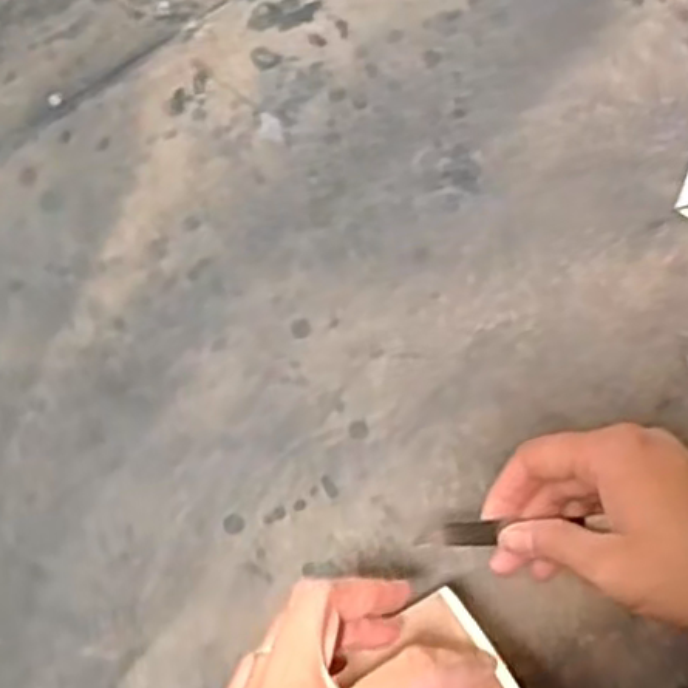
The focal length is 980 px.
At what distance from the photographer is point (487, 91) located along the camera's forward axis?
25.24 inches

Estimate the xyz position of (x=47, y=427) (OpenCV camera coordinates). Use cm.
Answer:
(-17.7, 5.1, 61.8)

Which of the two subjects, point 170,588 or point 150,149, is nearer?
point 170,588

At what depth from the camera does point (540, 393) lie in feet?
1.942

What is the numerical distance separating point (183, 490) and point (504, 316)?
0.221 meters

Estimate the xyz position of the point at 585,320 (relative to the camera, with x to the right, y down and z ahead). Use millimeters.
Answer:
(151, -14, 600)

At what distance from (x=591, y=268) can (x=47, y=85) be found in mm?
382

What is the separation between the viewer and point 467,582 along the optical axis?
1.854 feet

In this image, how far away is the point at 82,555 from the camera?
59.6cm

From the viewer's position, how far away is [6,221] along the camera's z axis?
0.656 metres

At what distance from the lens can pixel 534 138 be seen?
0.631m

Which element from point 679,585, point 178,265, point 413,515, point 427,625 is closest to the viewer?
point 679,585

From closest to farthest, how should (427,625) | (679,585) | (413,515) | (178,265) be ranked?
(679,585), (427,625), (413,515), (178,265)

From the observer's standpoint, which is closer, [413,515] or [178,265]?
[413,515]

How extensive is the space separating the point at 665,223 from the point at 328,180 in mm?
218

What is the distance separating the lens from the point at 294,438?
599 mm

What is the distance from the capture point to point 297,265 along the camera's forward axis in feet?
2.068

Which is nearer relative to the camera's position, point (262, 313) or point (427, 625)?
point (427, 625)

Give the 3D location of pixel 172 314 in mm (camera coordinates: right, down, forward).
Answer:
(-105, -18, 629)

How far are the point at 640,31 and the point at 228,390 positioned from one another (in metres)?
0.357

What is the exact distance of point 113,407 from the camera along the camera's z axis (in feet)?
2.029

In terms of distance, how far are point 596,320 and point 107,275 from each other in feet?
1.013

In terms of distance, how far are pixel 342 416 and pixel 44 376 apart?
0.611 ft
